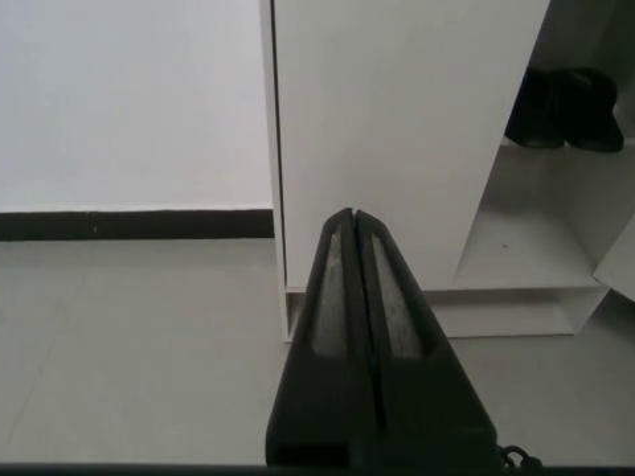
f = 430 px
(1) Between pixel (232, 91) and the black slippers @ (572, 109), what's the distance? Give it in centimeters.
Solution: 46.1
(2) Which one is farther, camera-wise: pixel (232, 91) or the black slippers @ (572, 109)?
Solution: pixel (232, 91)
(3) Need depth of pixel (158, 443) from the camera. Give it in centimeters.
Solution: 56.2
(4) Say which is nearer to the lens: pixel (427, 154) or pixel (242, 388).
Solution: pixel (427, 154)
